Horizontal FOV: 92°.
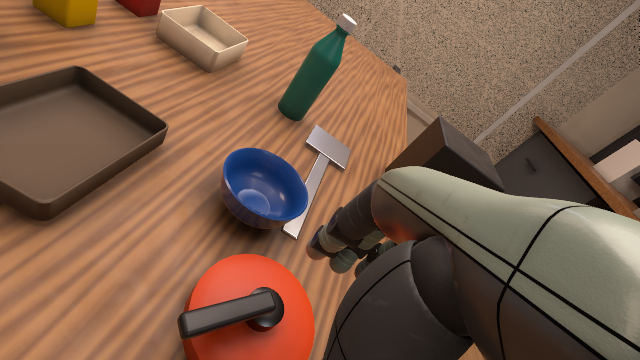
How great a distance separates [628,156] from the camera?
2.028 m

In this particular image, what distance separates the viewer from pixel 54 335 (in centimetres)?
21.6

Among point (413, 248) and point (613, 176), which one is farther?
point (613, 176)

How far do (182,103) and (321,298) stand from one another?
1.091 feet

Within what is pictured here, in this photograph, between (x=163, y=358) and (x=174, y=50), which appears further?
(x=174, y=50)

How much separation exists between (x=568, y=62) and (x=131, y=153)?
3066mm

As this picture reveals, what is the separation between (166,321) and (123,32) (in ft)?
1.471

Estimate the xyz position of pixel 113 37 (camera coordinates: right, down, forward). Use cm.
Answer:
(-30.7, -21.2, 46.1)

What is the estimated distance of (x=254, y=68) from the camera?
0.649m

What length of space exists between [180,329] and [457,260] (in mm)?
207

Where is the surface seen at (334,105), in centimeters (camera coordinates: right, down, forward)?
(3.5, -18.2, 75.7)

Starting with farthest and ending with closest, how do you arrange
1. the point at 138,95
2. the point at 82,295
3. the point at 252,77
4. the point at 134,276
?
the point at 252,77 → the point at 138,95 → the point at 134,276 → the point at 82,295

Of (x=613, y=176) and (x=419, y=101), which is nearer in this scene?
(x=613, y=176)

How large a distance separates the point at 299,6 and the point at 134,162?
1.086 meters

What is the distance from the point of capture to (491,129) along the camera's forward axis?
2771 millimetres

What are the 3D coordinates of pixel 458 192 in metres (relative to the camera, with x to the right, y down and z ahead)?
(0.043, 0.004, 0.097)

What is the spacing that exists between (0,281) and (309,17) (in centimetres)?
118.9

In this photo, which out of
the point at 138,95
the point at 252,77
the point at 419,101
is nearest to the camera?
the point at 138,95

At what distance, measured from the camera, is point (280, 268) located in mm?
328

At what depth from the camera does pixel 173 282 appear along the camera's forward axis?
0.929ft

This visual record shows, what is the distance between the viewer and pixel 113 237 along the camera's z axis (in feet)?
0.917

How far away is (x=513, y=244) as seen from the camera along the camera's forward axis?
70 mm

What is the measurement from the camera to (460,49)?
250.1cm
